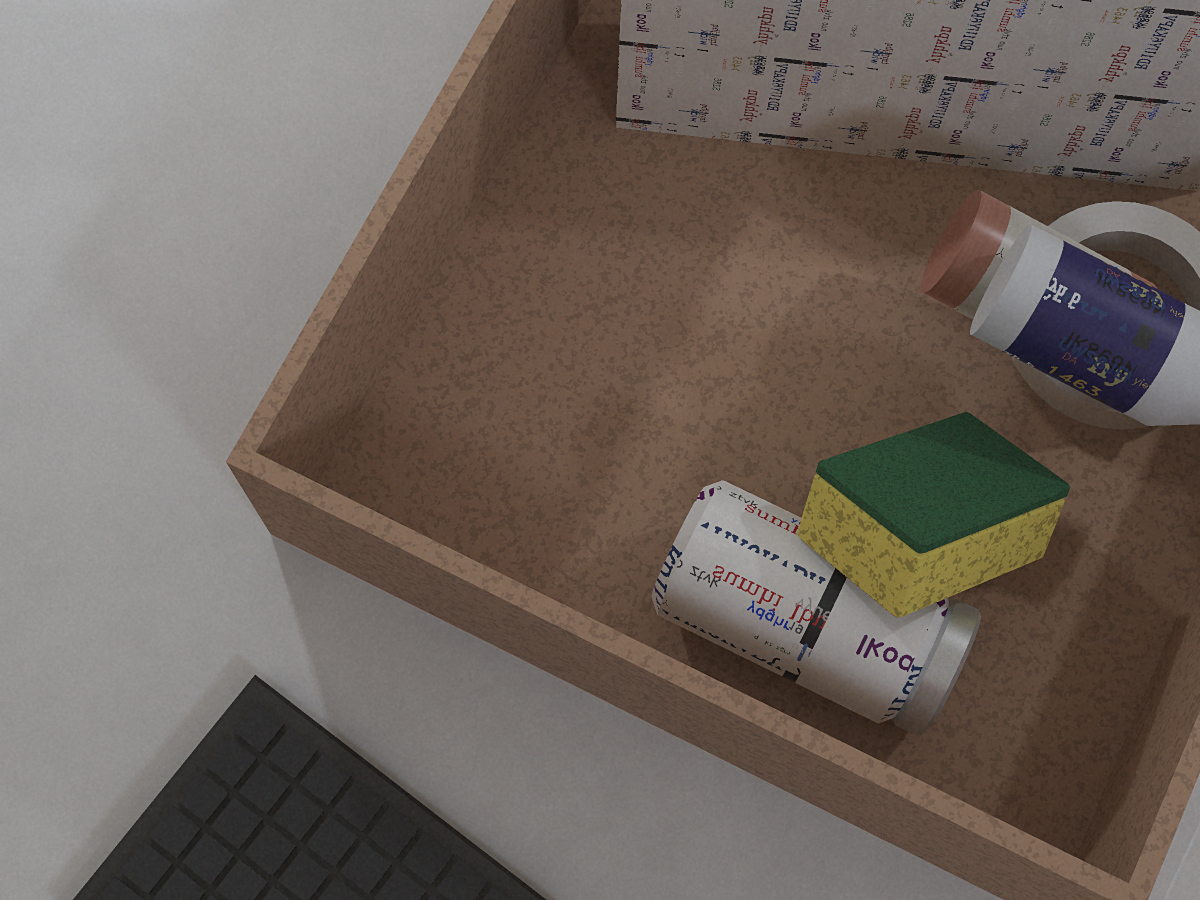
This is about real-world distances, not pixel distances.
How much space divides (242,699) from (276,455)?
121 millimetres

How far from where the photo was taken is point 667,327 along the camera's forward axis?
930 mm

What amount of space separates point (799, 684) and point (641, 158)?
0.904 ft

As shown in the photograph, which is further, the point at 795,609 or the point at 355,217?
the point at 355,217

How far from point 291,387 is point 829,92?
29.0 cm

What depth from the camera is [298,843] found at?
0.848m

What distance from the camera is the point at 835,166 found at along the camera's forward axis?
955mm

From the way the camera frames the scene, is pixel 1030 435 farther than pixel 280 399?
Yes

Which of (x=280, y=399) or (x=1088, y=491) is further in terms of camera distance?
(x=1088, y=491)

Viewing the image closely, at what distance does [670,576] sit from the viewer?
2.742 feet

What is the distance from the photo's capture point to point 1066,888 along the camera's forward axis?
2.501 feet

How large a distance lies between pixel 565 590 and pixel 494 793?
9.7 centimetres

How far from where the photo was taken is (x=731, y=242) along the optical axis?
94.3 cm

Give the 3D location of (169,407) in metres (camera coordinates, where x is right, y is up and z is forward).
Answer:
(-0.204, 0.020, 0.919)

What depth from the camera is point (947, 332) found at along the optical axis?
931 mm

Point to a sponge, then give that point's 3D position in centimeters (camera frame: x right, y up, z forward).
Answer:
(931, 512), at (13.6, -2.6, 79.9)

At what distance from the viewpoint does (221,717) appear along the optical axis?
86.5cm

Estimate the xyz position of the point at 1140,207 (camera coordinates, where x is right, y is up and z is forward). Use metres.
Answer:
(0.257, 0.115, 0.924)
